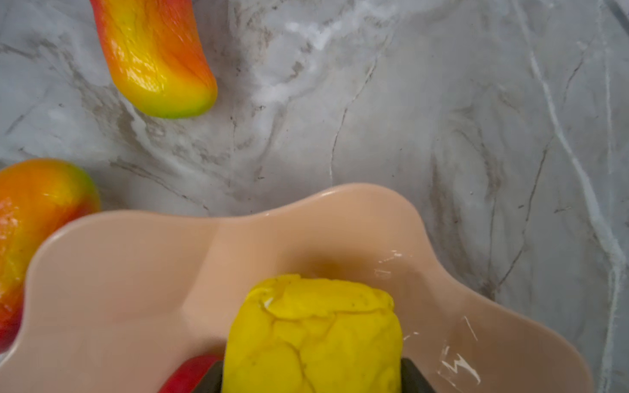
[request] Where along the depth axis is the surface at (166,177), counting from the camera (cm)? Digits only.
[reply] 15.4
[request] The surface at (247,51) is how far from the camera (cm)? Digits only.
[reply] 16.9
[request] how far away is the surface at (527,10) from the camera in this shot
(Unit: cm) Digits only.
[reply] 20.5
[request] Could you tell me how far apart the surface at (527,10) and the surface at (606,141) really are (cm)? Digits only.
[reply] 10.1
[request] camera to the surface at (606,141) distance pls
(Unit: cm) Digits only.
[reply] 20.4
